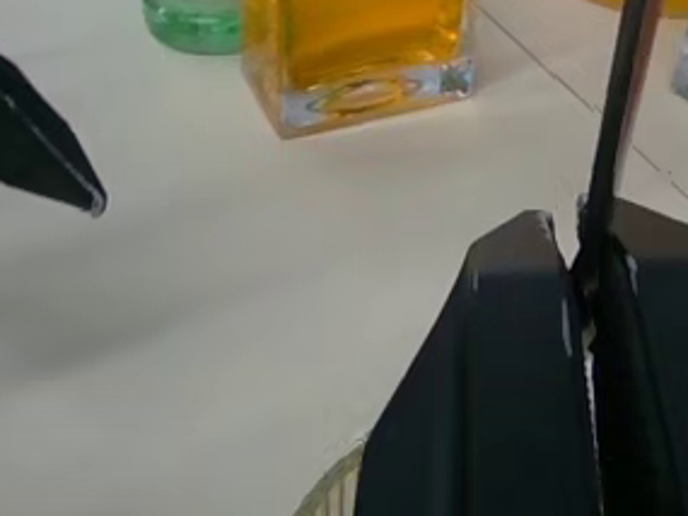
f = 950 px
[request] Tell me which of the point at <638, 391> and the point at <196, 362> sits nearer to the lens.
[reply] point at <638, 391>
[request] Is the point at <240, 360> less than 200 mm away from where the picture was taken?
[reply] Nope
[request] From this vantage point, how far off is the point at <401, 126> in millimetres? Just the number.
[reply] 400
